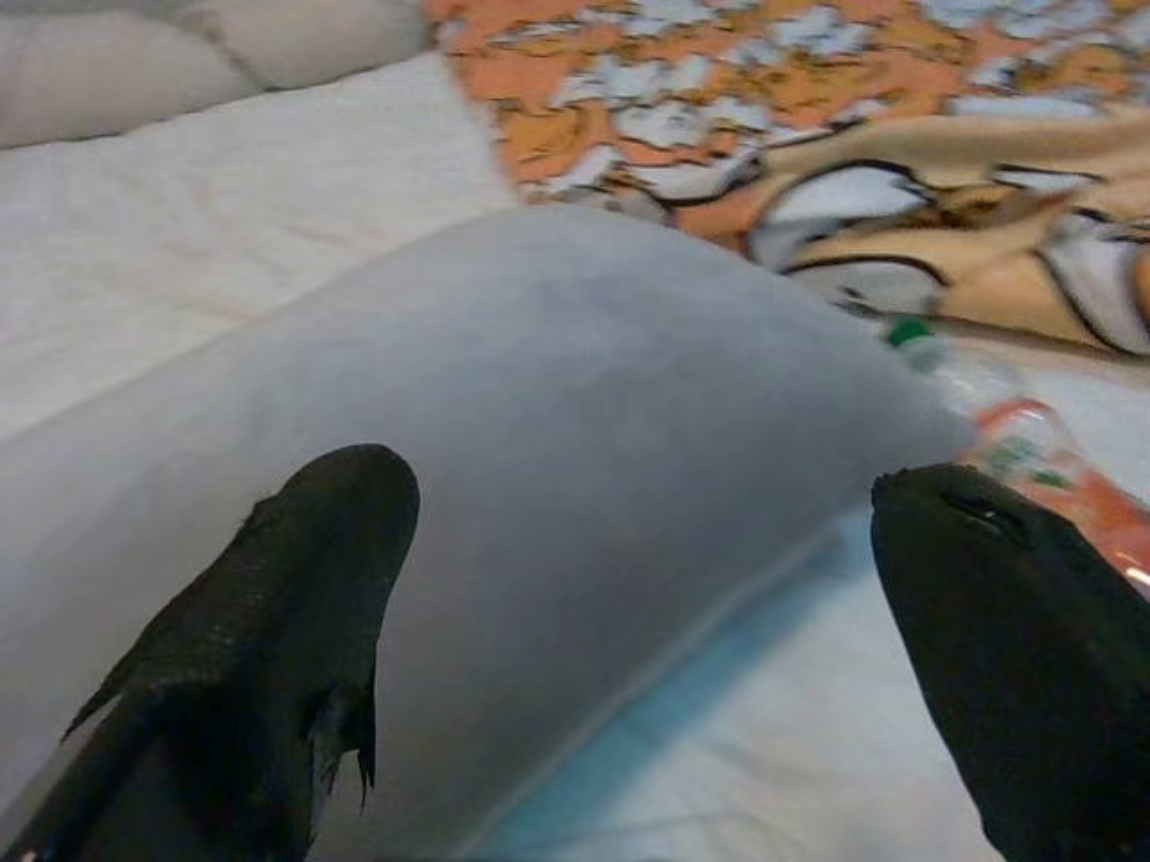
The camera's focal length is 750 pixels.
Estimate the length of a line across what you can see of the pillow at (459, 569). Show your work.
True span ≈ 17.0 cm
Endpoints: (323, 291), (552, 760)
Span in the image = √((552 − 323)² + (760 − 291)²) = 522 px
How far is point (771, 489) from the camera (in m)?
0.24
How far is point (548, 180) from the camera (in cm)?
62.2
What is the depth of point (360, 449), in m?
0.10
